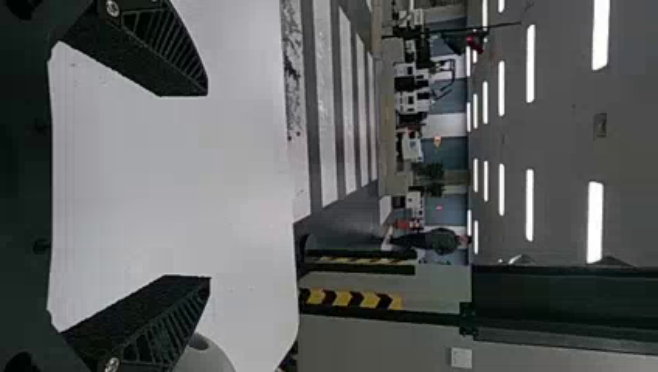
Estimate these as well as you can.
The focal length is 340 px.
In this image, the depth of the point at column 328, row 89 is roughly 3421 mm.
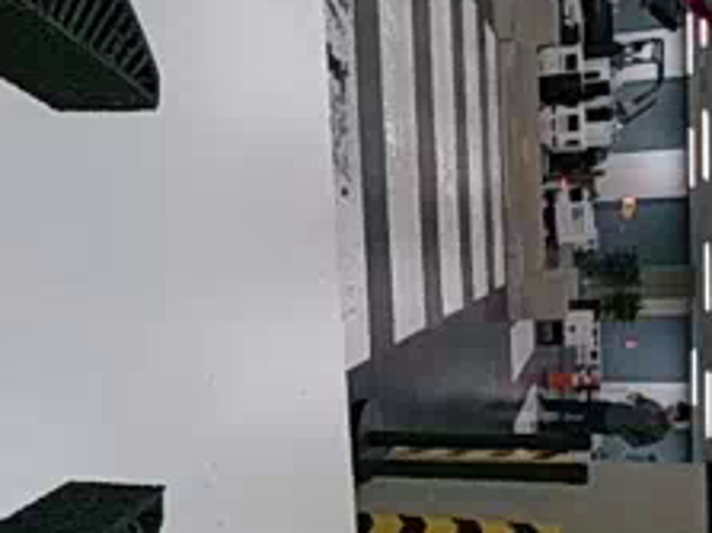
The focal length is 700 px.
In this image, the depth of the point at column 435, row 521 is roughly 2263 mm.
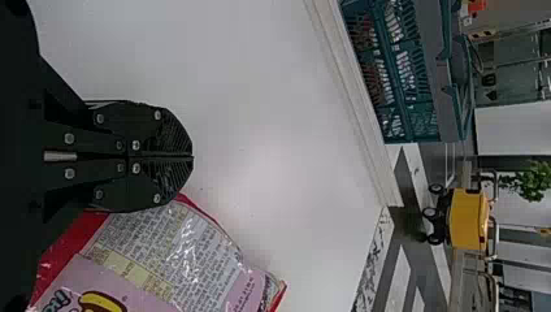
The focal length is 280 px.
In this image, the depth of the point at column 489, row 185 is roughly 7693 mm.
